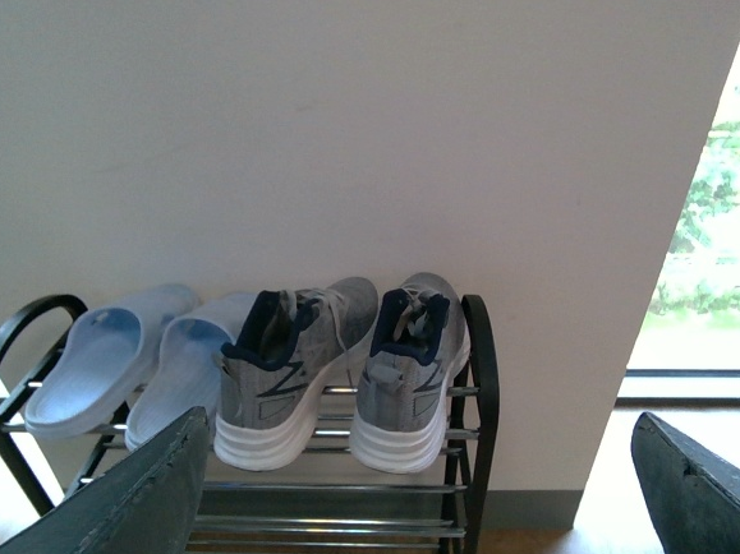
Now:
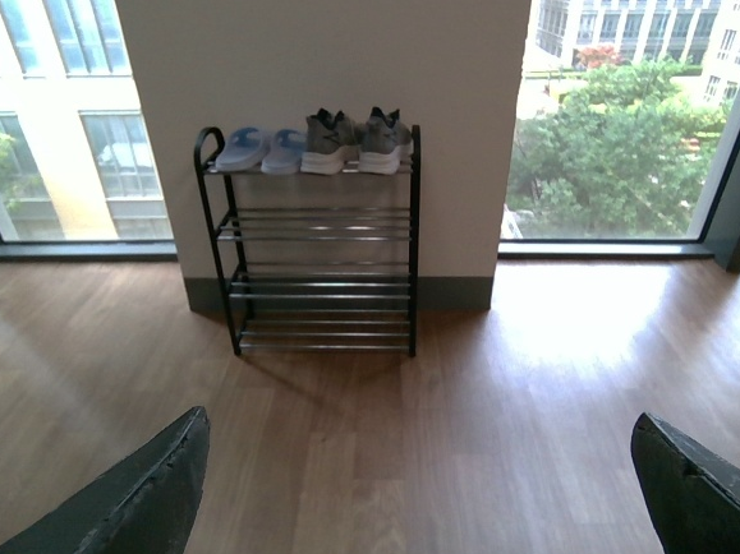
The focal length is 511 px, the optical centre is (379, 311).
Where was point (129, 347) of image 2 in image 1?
hidden
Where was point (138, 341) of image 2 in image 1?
hidden
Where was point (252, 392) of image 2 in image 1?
hidden
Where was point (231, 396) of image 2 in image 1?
hidden
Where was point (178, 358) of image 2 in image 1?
hidden
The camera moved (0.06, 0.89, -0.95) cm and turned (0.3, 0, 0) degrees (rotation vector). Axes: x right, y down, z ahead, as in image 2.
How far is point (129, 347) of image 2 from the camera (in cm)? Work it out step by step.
Match in image 1: hidden, so can't triangulate
Depth by eye ≈ 138.1 cm
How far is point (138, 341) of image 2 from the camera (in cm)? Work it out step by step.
Match in image 1: hidden, so can't triangulate
Depth by eye ≈ 140.3 cm
